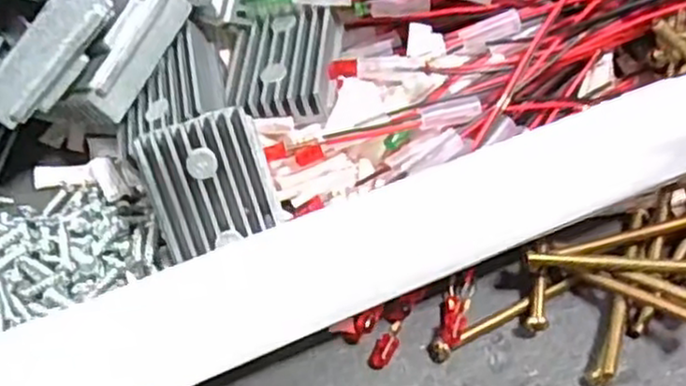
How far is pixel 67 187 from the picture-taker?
22.7 cm

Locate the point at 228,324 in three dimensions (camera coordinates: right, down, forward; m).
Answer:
(-0.031, 0.036, 0.195)

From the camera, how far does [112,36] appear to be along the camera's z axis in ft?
0.704

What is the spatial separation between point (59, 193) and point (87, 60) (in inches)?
1.69

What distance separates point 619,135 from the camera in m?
0.207

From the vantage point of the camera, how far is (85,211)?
0.218 metres

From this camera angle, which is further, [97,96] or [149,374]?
[97,96]

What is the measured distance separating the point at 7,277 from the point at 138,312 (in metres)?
0.043

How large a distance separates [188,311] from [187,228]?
0.023m

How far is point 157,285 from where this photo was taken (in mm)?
204

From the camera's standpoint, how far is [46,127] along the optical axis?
242mm

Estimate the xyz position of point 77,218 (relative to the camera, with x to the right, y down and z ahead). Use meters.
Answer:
(-0.079, 0.008, 0.216)

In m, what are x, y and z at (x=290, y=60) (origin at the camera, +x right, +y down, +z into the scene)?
(-0.016, -0.039, 0.225)

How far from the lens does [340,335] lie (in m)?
0.203

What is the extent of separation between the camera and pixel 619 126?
20.8cm

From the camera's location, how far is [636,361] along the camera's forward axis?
20.0 centimetres

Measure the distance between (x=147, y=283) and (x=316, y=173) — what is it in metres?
0.059

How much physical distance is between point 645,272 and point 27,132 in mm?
195

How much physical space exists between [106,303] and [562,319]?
130 mm
